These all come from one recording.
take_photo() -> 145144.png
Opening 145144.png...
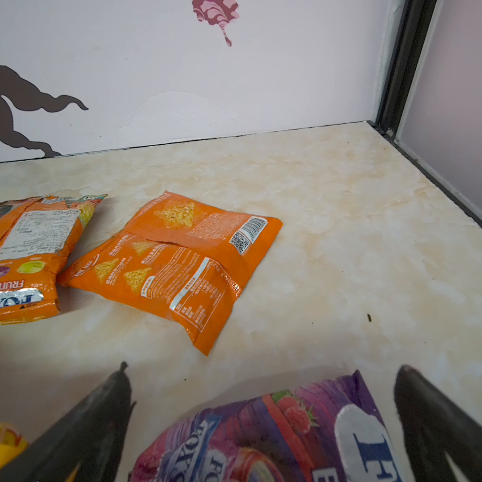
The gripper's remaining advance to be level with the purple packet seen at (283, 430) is 1.3 cm.
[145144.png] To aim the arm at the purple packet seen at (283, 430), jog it 1.2 cm right and 5.1 cm down.
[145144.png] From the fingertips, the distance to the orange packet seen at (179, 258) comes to 13.7 cm.
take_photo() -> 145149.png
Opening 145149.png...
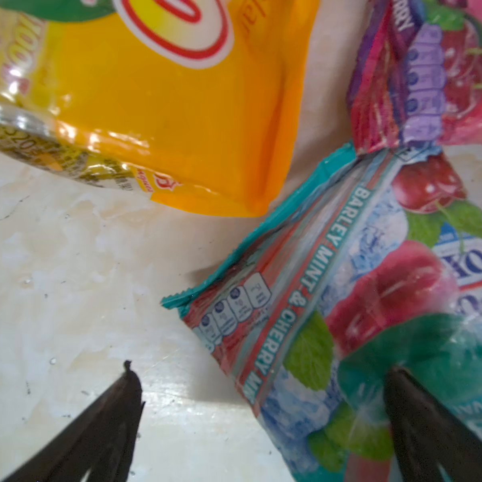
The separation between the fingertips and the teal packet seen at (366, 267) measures 5.4 cm.
